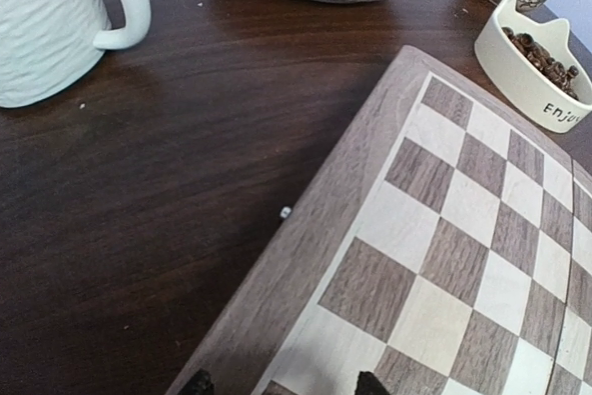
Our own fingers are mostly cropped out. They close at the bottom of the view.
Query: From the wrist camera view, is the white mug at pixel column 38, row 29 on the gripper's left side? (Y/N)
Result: Y
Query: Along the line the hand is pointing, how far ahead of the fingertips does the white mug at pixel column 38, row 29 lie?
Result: 9.1 centimetres more.
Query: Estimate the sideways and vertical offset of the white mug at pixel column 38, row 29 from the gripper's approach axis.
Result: Shift 13.0 centimetres to the left and 12.3 centimetres up.
